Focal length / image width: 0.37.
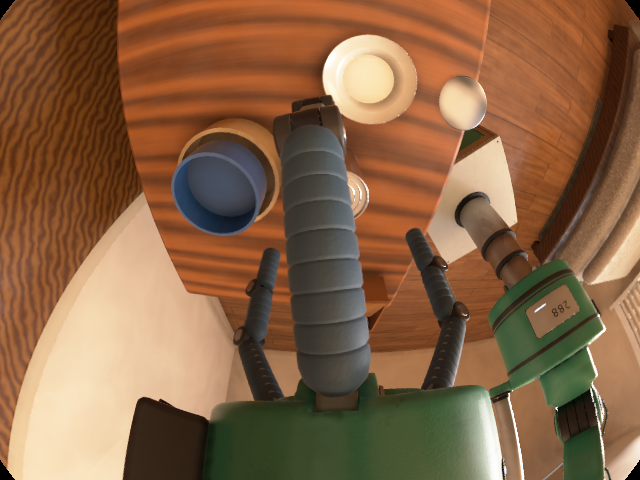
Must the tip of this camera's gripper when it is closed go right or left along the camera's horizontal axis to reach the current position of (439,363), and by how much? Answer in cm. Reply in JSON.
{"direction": "right", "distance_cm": 4.7}

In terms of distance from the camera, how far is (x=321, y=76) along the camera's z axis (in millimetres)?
230

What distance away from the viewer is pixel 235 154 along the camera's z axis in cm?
21.9

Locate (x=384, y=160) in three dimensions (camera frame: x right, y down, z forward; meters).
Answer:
(0.089, -0.110, 0.302)

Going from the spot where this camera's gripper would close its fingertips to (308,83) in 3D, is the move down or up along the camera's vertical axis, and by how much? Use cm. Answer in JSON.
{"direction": "up", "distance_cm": 16.3}

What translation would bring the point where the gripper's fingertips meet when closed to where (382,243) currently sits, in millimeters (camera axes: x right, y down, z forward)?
(98, 30, 230)

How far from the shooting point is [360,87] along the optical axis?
0.23 metres

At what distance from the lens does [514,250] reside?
1.979ft

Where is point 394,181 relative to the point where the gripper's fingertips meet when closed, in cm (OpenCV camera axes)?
(9.7, -6.2, 15.0)

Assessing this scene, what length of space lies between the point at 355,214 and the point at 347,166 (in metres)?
0.06

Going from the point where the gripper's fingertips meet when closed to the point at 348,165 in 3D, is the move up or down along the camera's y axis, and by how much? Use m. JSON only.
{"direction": "up", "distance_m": 0.055}

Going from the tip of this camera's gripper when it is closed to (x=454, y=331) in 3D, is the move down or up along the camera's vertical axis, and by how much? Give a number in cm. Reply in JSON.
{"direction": "down", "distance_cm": 7.6}

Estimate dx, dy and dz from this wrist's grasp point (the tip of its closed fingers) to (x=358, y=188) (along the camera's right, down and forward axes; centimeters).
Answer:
(2.8, -3.0, 6.3)

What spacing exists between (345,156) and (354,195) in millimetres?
51

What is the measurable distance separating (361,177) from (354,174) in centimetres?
1.7

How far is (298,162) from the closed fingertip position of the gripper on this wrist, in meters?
0.13

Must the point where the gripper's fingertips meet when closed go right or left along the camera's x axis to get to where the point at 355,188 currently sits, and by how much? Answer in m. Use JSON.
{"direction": "right", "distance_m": 0.025}

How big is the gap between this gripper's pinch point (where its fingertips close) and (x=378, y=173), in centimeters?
17.4

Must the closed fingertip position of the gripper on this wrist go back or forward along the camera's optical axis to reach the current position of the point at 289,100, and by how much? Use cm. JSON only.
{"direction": "forward", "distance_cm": 7.5}

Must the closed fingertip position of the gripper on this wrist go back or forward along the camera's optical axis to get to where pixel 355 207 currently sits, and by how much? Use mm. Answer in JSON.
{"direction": "forward", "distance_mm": 79}
